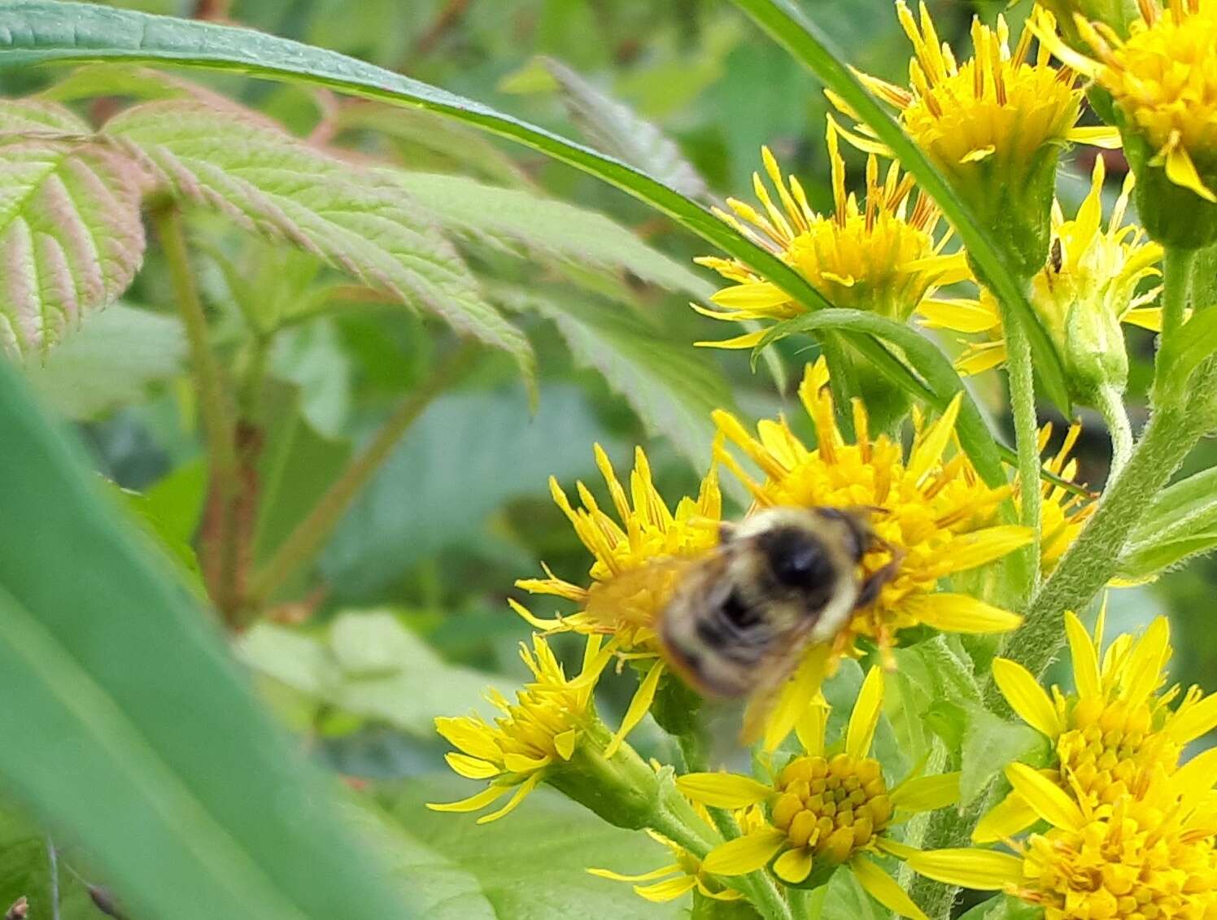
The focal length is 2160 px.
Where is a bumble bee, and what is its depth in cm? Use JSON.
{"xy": [760, 595], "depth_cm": 13.6}
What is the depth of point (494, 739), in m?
0.133
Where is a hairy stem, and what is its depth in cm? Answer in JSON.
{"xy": [207, 409], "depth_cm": 17.6}
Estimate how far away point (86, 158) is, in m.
0.140
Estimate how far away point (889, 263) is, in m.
0.139
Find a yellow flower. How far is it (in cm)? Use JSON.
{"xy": [900, 516], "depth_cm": 12.6}
